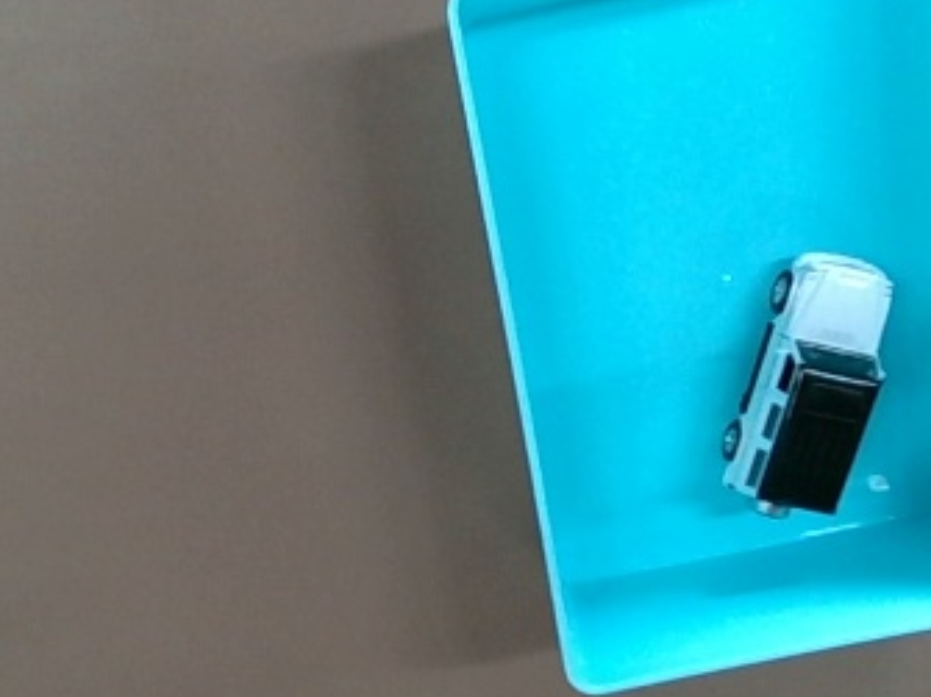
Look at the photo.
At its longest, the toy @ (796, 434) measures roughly 13 centimetres.
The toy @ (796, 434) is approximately 6 centimetres in width.
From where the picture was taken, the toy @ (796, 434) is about 52 centimetres away.
